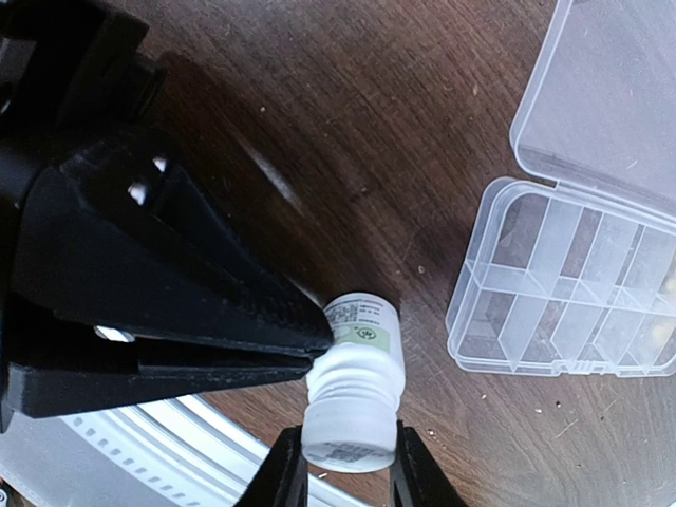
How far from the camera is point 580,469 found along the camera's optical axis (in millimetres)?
172

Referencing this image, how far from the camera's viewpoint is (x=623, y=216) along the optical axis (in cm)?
9.1

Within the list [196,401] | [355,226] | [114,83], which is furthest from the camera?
[196,401]

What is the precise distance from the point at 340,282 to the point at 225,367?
0.053 meters

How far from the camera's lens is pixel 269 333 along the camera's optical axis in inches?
3.07

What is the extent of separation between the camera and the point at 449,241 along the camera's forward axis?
0.377 ft

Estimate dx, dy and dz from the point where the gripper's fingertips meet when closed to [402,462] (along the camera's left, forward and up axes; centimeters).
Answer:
(-1.2, -1.8, 0.5)

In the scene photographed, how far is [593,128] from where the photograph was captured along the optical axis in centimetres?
9.5

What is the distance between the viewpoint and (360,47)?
0.304 ft

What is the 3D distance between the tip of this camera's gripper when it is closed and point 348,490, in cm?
12.4

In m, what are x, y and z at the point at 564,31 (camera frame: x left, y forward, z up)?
(-0.070, 0.084, 0.070)

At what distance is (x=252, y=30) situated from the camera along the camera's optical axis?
91 millimetres

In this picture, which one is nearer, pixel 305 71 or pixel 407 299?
pixel 305 71

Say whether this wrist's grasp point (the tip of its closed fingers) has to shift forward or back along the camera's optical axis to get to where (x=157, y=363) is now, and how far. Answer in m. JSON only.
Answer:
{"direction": "back", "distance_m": 0.022}

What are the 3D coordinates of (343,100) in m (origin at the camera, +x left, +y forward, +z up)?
(0.000, 0.099, 0.044)

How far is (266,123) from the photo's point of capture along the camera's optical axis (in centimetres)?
10.3

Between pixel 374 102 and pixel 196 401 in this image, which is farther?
pixel 196 401

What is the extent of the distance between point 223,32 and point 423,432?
0.597 feet

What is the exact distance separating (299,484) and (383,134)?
0.100 m

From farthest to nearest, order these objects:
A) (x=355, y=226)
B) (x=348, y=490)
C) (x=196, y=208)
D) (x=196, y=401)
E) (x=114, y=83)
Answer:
(x=348, y=490) → (x=196, y=401) → (x=355, y=226) → (x=196, y=208) → (x=114, y=83)

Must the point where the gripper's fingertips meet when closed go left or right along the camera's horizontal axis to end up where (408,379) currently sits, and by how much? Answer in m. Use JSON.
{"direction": "right", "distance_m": 0.025}

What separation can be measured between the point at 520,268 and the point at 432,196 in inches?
1.66

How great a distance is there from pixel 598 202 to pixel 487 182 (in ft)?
0.122

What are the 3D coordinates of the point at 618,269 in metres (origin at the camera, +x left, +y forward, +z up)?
(-0.093, 0.096, -0.006)

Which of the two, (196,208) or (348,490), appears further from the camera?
(348,490)

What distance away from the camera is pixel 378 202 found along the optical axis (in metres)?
0.111
